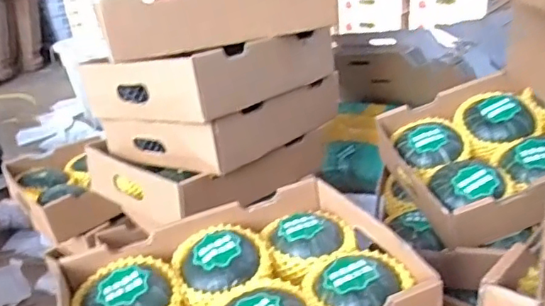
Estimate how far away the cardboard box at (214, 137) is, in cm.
91.5
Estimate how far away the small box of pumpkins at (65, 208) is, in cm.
110.5
